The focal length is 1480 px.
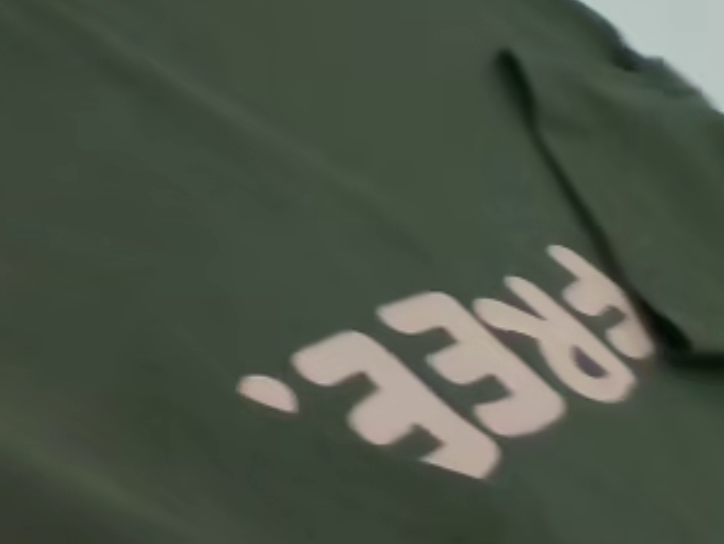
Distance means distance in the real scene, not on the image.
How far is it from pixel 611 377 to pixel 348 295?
0.284 ft

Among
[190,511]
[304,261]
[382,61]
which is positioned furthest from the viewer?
[382,61]

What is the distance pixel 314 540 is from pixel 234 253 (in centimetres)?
9.4

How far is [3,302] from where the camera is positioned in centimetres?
34.7

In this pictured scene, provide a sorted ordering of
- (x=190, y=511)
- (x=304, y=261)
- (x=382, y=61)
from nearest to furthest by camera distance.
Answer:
1. (x=190, y=511)
2. (x=304, y=261)
3. (x=382, y=61)

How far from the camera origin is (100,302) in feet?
1.185

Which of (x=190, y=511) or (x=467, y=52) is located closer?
(x=190, y=511)

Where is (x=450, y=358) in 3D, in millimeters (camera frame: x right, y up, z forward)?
(24, -24, 408)

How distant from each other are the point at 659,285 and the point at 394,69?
12.4 centimetres

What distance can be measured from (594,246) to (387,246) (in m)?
0.094

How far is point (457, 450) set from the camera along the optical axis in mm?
378

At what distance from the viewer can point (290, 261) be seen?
40.8 centimetres

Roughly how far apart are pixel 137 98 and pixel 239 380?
10.9cm

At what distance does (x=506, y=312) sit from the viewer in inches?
17.31

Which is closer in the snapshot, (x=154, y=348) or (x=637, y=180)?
(x=154, y=348)

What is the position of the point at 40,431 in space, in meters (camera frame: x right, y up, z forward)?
(-0.066, -0.033, 0.316)

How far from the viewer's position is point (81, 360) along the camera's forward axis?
343mm

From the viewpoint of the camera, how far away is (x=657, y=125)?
1.853 ft

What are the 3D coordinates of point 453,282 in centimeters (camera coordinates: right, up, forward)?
(2.7, -0.3, 43.8)

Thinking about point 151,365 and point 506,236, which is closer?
point 151,365

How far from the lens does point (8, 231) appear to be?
36.6cm

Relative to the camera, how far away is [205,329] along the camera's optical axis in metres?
0.371

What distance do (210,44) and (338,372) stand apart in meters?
0.145
